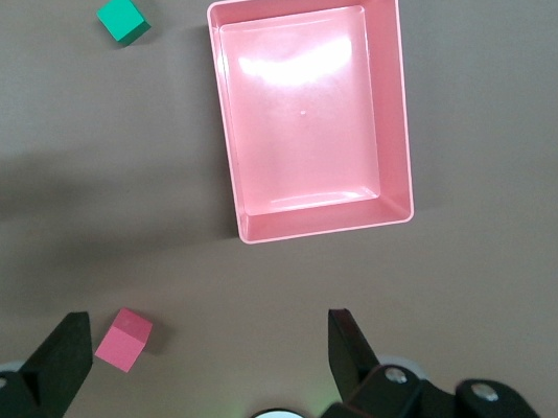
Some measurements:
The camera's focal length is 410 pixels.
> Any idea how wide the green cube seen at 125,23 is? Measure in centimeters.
Best guess: 5.1cm.
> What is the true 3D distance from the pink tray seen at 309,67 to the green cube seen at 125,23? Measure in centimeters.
Roughly 27.4cm.
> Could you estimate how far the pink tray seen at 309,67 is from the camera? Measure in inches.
It's roughly 24.2in from the lens.
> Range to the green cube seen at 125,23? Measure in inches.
Maybe 21.9in.
